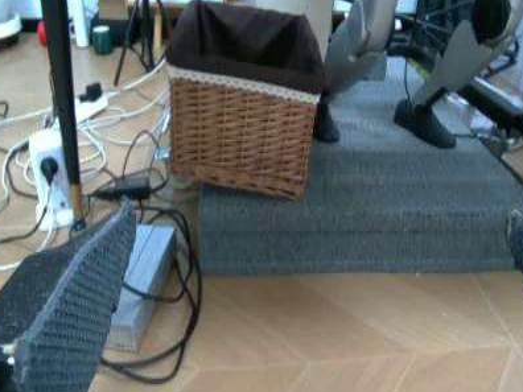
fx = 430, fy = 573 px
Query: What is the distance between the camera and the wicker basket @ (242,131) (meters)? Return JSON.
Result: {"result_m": 0.875}
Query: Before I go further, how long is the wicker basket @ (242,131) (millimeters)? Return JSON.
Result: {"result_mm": 285}
